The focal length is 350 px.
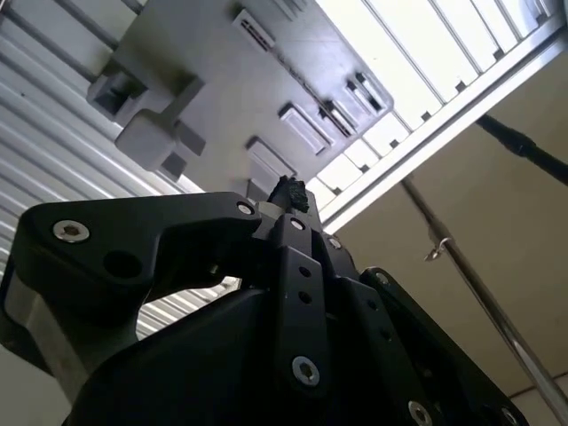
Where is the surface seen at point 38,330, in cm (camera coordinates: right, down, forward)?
(-4.9, 2.4, 7.0)

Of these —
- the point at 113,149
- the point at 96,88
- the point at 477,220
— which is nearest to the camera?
the point at 96,88

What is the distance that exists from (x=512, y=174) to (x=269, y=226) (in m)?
1.404

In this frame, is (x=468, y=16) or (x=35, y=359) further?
(x=468, y=16)

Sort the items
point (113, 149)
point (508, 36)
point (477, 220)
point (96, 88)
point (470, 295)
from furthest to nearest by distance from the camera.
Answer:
1. point (470, 295)
2. point (477, 220)
3. point (113, 149)
4. point (508, 36)
5. point (96, 88)

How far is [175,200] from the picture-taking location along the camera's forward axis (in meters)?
0.095

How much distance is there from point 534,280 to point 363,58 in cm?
168.1

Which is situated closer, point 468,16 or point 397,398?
point 397,398

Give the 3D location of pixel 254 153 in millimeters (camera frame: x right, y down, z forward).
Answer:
(-29, -58, 352)

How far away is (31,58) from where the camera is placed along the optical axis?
0.313m

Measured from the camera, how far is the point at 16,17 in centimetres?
29.6

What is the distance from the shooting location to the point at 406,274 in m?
1.534

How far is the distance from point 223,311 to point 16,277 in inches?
1.68

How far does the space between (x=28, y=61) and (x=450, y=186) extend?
1.277 m

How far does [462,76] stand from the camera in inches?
13.03

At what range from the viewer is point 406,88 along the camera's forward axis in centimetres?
33.6

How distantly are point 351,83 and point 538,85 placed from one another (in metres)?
1.074

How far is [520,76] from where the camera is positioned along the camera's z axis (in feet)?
1.084

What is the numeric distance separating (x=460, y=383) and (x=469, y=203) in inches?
55.37

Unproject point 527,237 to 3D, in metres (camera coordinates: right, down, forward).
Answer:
(0.993, 0.102, 1.412)

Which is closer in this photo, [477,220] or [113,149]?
[113,149]

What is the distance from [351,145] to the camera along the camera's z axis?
0.358 metres

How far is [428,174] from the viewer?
1.242m
